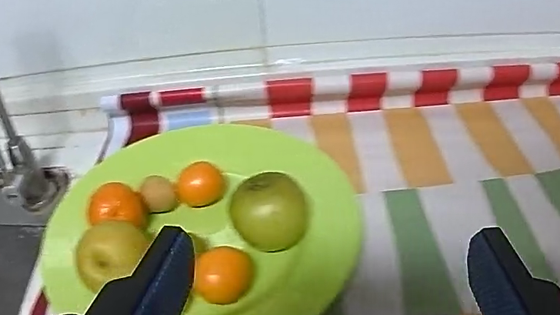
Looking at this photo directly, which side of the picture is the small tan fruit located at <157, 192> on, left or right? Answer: Left
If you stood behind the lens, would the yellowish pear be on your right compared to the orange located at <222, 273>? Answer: No
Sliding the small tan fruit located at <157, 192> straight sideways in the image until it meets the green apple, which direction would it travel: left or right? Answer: Right
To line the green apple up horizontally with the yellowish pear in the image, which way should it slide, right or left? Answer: Left
